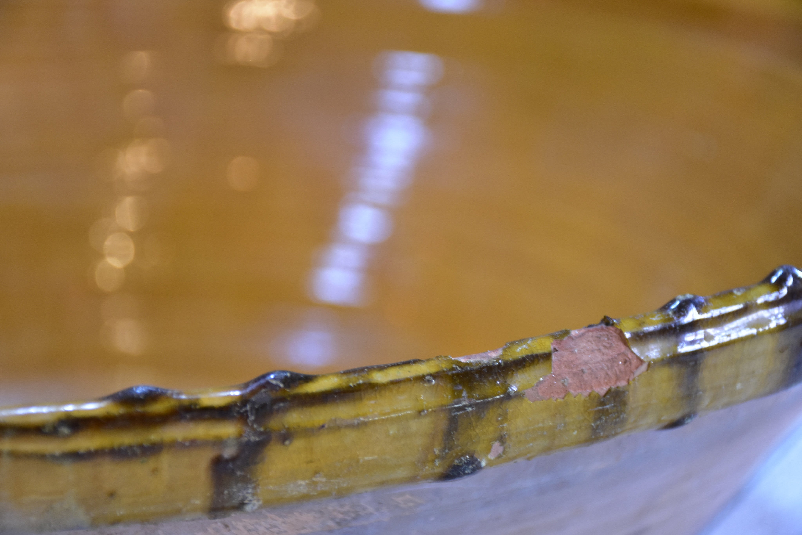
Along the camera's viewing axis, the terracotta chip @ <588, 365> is 178 mm out.
